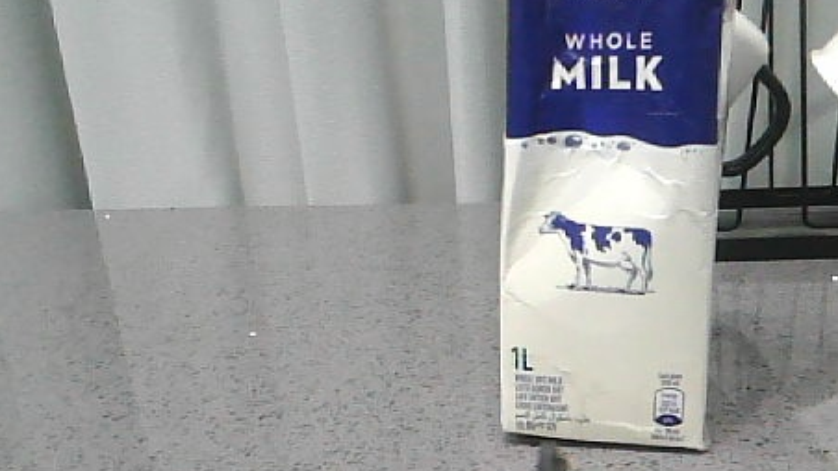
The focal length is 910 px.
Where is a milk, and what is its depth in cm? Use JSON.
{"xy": [610, 190], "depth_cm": 29.7}
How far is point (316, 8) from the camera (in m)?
0.662
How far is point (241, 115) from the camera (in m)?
0.698
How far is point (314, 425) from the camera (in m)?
0.364
